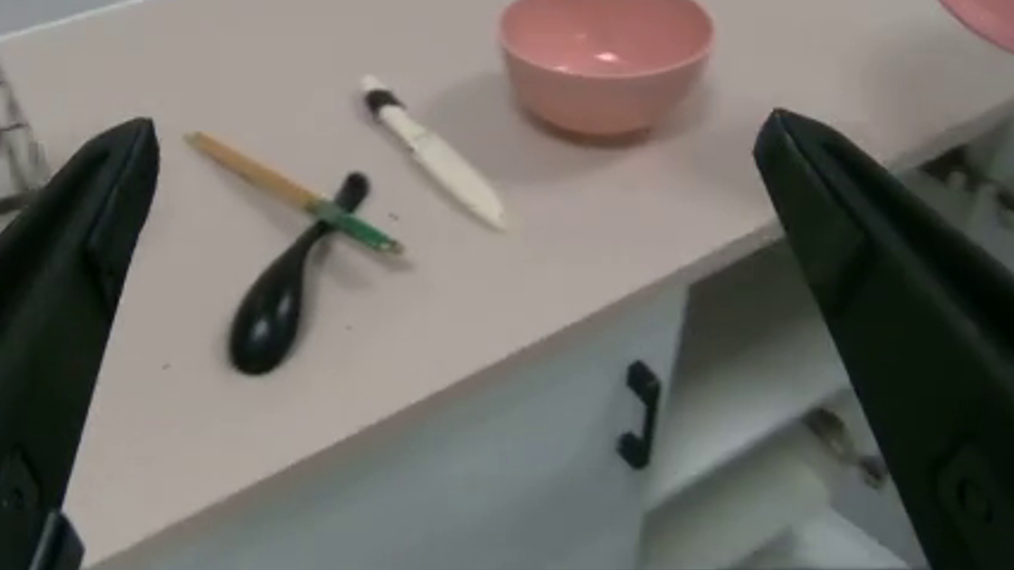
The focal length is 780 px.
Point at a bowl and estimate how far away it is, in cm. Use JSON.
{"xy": [604, 36], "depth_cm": 59.1}
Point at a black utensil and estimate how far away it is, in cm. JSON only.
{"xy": [263, 330], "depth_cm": 40.4}
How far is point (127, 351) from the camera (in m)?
0.424
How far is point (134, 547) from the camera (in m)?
0.336
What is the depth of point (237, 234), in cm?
49.6
